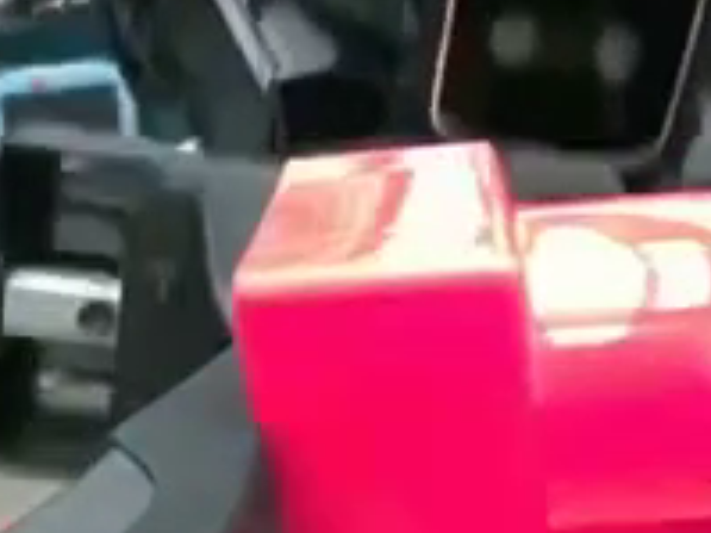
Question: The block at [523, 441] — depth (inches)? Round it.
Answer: 3 in

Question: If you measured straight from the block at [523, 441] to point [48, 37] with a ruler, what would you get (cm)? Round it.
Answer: 256 cm

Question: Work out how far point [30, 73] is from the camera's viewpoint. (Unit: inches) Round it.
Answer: 98 in

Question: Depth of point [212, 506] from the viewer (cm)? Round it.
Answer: 7 cm

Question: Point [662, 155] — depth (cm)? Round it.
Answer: 20 cm

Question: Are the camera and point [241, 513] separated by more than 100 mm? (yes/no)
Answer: no

